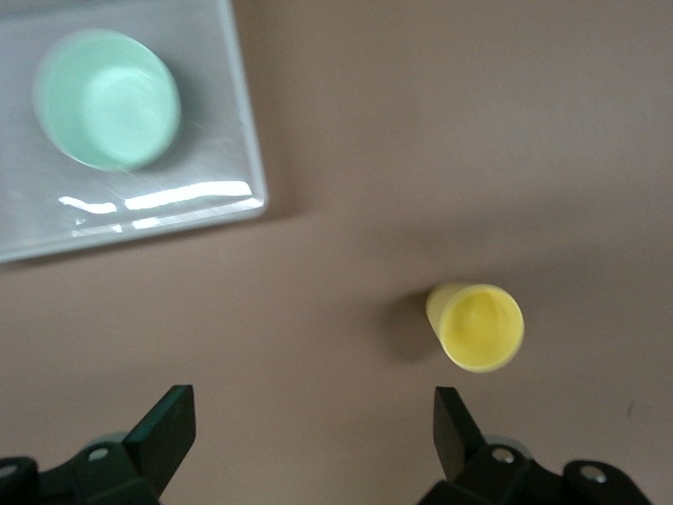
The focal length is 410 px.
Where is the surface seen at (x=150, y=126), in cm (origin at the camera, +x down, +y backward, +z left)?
(-13.1, -40.8, 19.0)

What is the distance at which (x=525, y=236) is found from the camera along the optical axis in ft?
1.46

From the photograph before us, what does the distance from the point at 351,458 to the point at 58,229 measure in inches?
15.74

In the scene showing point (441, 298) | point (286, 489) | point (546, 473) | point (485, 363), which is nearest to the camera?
point (546, 473)

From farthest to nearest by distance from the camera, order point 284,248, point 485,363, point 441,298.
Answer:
point 284,248
point 441,298
point 485,363

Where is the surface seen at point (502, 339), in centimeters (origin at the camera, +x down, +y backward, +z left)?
(7.9, -38.8, -15.5)

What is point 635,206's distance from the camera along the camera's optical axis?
0.45 meters

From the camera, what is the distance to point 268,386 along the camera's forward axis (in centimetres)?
44.6

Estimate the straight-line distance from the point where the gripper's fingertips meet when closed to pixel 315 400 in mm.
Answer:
303

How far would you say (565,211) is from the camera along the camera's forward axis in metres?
0.44

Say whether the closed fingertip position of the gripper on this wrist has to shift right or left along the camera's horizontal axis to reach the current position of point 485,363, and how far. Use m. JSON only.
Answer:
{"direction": "right", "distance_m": 0.145}

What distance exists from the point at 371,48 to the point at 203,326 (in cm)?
33.8

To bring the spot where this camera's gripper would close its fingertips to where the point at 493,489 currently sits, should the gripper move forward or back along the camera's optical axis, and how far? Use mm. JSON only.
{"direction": "back", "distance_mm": 75}

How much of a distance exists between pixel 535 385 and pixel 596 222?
0.20 meters

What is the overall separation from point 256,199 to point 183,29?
7.10 inches

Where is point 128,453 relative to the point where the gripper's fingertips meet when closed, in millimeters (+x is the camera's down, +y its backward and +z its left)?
(-9, 54, 47)

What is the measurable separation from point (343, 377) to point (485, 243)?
213mm

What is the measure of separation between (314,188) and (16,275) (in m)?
0.32

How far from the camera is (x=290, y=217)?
0.43 m

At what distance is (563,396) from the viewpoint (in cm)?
46.7

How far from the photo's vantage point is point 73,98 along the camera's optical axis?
40.2 cm

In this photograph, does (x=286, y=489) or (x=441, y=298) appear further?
(x=286, y=489)

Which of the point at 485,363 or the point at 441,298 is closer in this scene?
the point at 485,363

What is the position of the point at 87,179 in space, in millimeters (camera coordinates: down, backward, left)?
(-79, -412, 257)

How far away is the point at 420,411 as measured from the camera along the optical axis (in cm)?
46.0

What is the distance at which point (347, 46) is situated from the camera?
0.41 m

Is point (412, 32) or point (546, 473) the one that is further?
point (412, 32)
